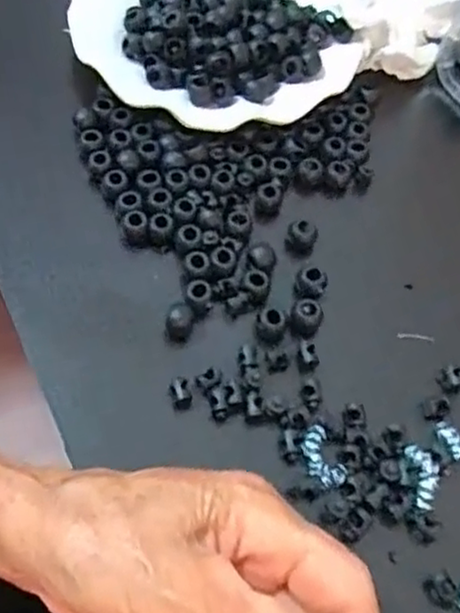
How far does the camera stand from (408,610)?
11.55 inches

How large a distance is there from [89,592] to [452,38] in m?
0.376

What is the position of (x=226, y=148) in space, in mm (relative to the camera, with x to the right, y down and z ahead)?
(-2, -89, 377)

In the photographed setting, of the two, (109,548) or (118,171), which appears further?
(118,171)

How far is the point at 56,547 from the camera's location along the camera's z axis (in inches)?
8.88

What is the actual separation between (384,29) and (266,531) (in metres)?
0.304

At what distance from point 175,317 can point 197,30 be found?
184 millimetres

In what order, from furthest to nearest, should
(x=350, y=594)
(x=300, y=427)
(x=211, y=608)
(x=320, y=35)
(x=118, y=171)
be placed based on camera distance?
(x=320, y=35)
(x=118, y=171)
(x=300, y=427)
(x=350, y=594)
(x=211, y=608)

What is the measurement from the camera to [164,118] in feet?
1.241

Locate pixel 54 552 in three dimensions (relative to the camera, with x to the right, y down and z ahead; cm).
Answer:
(-5.6, 7.6, 22.5)

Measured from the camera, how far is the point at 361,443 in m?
0.312

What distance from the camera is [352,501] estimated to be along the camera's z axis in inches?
11.74

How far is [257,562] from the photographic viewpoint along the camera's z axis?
0.790 ft

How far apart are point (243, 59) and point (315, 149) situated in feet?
0.229

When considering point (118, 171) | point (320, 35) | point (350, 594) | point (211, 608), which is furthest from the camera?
point (320, 35)

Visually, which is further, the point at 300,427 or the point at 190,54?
the point at 190,54

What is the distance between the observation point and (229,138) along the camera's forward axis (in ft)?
1.244

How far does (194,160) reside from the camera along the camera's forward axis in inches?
14.57

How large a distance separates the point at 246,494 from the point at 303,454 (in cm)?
7.1

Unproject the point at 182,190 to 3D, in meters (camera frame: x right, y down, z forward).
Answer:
(-0.026, -0.062, 0.362)

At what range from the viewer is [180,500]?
237 millimetres

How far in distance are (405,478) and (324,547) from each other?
0.263 feet
